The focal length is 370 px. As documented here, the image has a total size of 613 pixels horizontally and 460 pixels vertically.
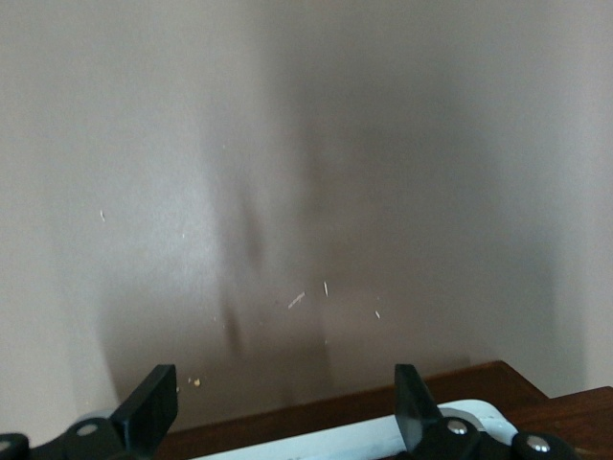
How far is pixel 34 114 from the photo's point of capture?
0.243 metres

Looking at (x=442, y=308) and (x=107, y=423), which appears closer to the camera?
(x=107, y=423)

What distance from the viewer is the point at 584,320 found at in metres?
0.318

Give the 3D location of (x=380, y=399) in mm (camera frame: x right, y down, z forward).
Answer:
(55, 128, 286)

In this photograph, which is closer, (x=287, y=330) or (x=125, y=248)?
(x=125, y=248)

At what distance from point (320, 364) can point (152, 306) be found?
0.137 meters

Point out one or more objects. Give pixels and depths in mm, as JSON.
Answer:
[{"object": "white handle", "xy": [363, 439], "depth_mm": 180}]

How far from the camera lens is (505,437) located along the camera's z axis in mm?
167

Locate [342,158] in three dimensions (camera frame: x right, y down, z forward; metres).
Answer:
(0.024, -0.055, 0.272)

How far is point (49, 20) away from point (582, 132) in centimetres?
39.0

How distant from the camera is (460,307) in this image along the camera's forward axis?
303 mm

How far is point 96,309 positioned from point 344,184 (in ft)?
0.667

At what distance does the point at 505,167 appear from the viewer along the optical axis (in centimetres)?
28.8

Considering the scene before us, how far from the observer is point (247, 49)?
0.828 ft

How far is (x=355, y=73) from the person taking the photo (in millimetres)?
263

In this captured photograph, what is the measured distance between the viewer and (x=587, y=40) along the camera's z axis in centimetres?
27.9

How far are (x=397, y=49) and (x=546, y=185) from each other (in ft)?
0.525

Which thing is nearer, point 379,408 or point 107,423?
point 107,423
